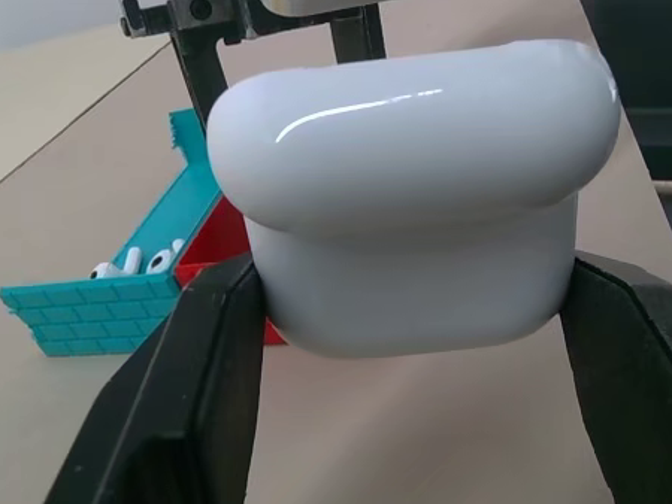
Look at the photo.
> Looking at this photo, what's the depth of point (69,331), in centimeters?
I'd say 21.1 centimeters.
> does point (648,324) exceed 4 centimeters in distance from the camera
Yes
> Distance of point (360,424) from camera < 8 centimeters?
No
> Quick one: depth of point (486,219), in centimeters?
Around 8.0 centimeters.
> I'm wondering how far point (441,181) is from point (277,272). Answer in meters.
approx 0.030 meters
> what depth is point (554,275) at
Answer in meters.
Around 0.086 meters.
